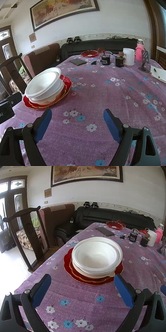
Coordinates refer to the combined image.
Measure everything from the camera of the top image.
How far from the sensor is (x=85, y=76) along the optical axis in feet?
1.313

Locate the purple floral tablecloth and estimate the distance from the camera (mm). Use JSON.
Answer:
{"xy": [104, 97], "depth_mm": 263}

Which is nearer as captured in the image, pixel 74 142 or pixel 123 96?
pixel 74 142

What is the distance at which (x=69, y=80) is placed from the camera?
11.76 inches

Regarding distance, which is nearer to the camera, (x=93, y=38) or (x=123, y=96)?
(x=123, y=96)

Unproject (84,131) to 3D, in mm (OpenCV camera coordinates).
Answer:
(6, 120, 169)

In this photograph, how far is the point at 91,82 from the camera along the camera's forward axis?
34.9 cm

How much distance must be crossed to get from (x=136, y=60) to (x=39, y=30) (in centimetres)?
243.5

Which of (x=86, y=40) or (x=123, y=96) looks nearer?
(x=123, y=96)

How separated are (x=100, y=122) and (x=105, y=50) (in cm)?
149.5

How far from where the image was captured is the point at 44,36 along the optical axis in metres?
1.771

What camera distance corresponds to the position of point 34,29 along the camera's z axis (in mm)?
1641

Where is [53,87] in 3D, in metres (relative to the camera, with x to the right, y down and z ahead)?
(-0.085, 0.013, 0.210)

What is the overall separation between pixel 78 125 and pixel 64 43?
73.50 inches

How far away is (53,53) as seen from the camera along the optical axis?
1618 millimetres

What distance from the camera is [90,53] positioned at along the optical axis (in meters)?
0.740

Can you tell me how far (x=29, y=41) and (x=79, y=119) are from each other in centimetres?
290.8

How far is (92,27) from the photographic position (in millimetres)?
1424
